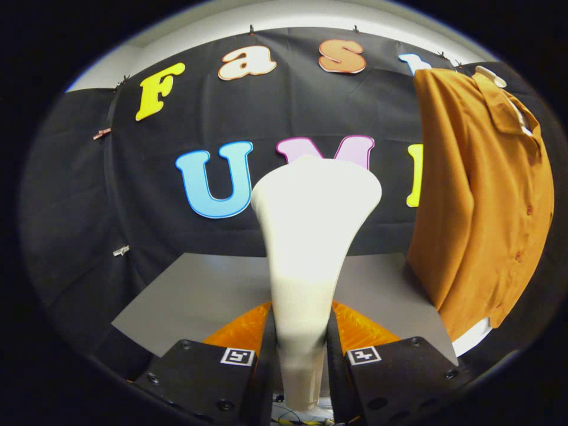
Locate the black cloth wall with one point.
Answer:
(96,195)

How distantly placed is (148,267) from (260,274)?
988 millimetres

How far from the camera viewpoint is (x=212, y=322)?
0.241m

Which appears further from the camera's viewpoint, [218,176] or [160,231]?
[160,231]

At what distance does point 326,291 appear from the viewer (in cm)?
10.9

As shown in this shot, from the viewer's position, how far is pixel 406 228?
0.684 metres

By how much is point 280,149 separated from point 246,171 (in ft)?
0.515

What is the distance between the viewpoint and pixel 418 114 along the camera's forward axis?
1.759 feet

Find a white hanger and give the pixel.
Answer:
[490,73]

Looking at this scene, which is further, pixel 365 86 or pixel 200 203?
pixel 200 203

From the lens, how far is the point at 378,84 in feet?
1.707

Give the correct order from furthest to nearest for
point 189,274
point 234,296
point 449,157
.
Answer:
1. point 189,274
2. point 234,296
3. point 449,157

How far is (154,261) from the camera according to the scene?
900 millimetres

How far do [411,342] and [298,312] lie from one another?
70mm

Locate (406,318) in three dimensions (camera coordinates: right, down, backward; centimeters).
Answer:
(16.6, 16.8, -19.0)

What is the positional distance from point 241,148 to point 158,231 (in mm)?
620

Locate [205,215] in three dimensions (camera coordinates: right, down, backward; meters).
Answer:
(-0.338, 0.007, -0.779)

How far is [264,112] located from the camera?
617mm

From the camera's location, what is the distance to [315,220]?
4.61 inches
